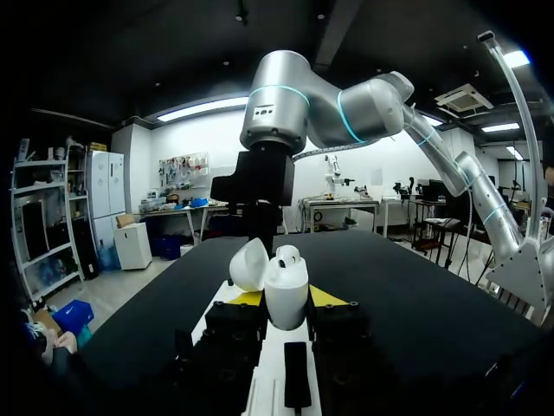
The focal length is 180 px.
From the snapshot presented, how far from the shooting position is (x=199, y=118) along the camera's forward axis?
9.358 ft

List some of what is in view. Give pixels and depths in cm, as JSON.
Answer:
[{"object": "case", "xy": [286, 300], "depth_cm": 9.0}]

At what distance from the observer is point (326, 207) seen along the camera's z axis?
227.9 cm

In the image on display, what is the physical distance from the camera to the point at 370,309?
243 mm

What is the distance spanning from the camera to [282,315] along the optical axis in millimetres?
94

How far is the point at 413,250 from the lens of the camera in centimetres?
240.5

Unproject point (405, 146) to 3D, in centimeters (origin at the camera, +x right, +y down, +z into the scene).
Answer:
(239.3, -149.1, 301.4)

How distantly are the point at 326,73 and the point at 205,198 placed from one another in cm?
292.3

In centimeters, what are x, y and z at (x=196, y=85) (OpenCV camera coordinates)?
(-154.3, -220.9, 214.9)

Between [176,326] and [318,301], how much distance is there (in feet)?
0.814

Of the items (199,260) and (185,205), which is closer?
(199,260)

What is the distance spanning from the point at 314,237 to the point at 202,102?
296.5 centimetres

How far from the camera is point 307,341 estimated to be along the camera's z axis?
0.609 ft

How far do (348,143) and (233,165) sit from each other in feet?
9.951

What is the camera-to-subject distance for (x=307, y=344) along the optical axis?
0.591 feet

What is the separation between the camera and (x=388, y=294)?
0.907 feet

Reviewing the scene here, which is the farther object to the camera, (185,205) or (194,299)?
(185,205)

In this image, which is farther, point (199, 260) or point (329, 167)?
point (329, 167)
